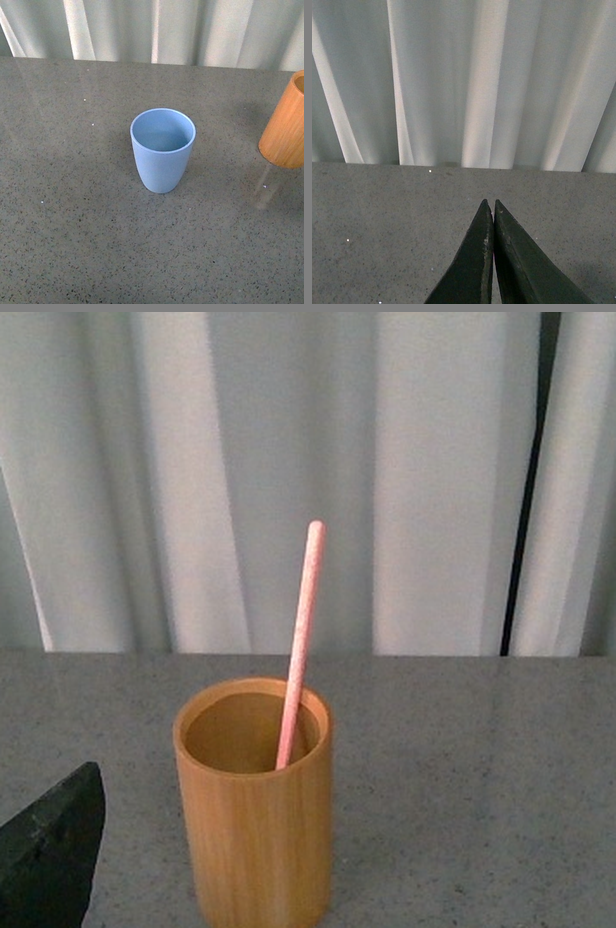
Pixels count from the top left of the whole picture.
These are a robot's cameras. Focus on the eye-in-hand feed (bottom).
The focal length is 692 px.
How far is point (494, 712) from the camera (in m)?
0.572
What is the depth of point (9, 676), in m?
0.629
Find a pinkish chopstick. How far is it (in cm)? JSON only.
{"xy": [301, 643], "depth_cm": 36.9}
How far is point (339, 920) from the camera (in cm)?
39.8
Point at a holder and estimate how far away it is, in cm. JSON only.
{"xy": [257, 811], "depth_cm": 32.7}
